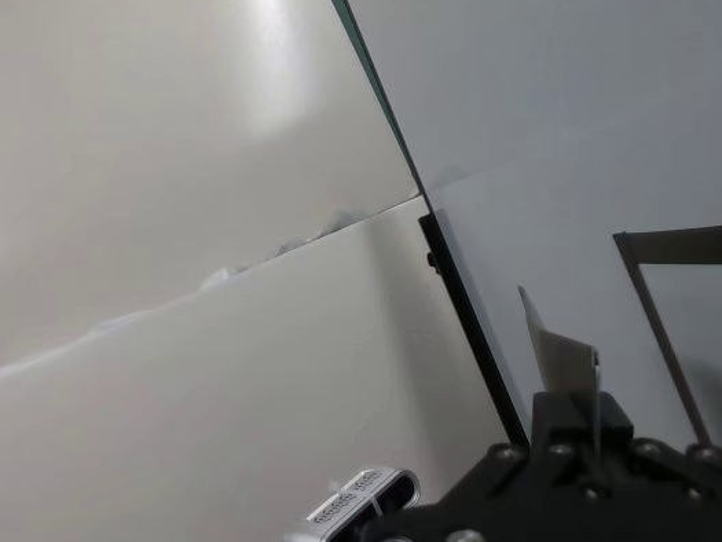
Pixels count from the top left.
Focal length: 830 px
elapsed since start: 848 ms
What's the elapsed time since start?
848 ms
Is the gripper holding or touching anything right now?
Nothing visible
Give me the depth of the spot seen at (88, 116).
117.9cm or so.
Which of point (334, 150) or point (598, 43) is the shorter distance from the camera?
Point (598, 43) is closest.
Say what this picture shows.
A tilted wrist-camera view of pale, glossy panels meeting at a ragged seam, with a dark gripper mount and a silver device at the bottom edge.
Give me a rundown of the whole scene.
The view is tilted and mostly filled by plain off-white and grey surfaces, with a rough seam across the left side and a dark strip running down the middle. A black gripper mount with a thin pointed metal piece comes in at the lower right, next to a silver device with dark openings at the bottom. A dark frame-like outline shows at the right edge.
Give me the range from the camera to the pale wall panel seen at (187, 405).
Roughly 106.7cm.
